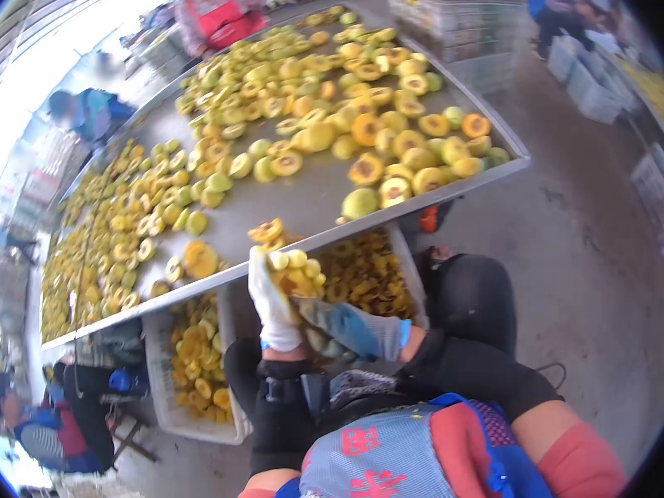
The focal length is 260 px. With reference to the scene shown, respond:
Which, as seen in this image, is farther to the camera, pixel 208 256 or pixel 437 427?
pixel 208 256

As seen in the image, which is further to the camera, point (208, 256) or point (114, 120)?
point (114, 120)

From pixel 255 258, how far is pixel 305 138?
313 millimetres

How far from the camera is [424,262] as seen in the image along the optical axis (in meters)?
0.807

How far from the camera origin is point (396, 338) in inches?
11.56

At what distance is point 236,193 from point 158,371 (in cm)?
64.9

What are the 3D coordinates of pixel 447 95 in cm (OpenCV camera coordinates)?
(29.3, -37.8, 50.5)

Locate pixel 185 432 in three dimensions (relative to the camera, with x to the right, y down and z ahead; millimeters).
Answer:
(-455, 590, 554)

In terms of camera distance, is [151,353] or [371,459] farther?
[151,353]

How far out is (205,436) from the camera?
539 millimetres

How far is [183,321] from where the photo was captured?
768 mm

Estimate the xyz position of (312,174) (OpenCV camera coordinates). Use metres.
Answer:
(-0.039, -0.158, 0.525)

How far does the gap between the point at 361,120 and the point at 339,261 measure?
1.153 feet

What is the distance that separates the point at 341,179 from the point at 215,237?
312 millimetres

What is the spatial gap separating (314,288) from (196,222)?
0.370 m

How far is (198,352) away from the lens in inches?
22.77

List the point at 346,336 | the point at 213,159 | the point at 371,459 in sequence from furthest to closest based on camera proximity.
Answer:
the point at 213,159 → the point at 346,336 → the point at 371,459

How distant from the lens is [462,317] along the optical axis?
0.297 metres

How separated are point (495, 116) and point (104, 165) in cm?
157.2

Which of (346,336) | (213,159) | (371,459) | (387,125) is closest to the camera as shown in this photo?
(371,459)

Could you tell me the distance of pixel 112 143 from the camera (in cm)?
89.6

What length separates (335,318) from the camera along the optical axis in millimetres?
308

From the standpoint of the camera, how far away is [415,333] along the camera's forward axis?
0.974 feet
